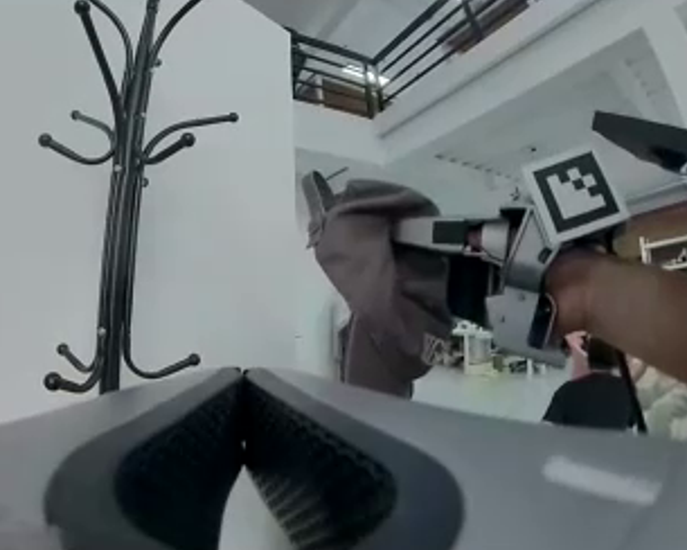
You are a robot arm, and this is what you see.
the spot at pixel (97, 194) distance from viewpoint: 0.629 metres
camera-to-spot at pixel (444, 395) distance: 5.343 metres
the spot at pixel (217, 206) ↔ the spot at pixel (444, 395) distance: 5.300 metres
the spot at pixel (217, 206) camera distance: 0.780 metres
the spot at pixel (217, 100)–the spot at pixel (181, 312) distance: 0.575 metres
